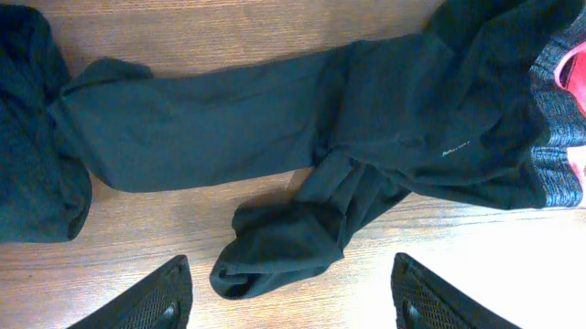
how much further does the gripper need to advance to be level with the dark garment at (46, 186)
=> 6.2 in
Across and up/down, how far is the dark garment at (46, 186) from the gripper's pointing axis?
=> Left 8.8 in, then down 2.4 in
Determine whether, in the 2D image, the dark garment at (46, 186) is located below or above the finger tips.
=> Above
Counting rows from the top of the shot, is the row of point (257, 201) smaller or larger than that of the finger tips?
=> Smaller
